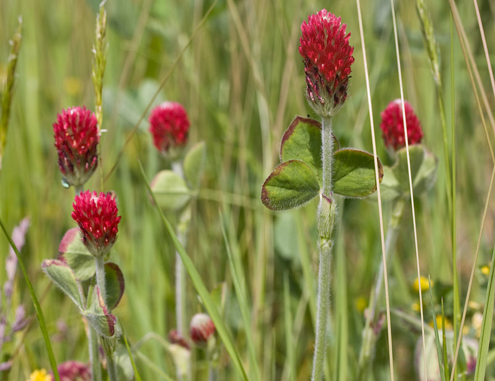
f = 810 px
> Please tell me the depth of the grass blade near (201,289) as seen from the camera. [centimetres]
29cm
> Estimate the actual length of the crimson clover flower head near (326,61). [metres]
0.03m
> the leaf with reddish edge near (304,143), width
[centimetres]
2cm
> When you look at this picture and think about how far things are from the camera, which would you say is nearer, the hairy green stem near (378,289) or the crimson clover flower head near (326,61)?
the crimson clover flower head
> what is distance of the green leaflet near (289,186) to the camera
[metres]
0.29m
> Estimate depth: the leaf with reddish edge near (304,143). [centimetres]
30cm
